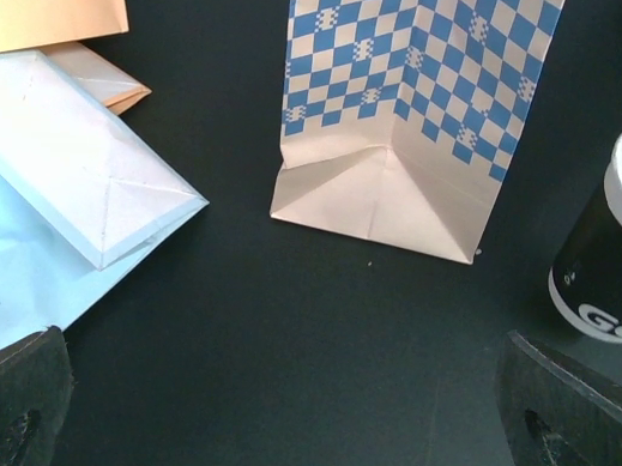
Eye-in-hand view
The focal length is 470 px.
the cup near (607, 273) depth (from camera):
9 inches
lateral correction for the cup near (607, 273):
right
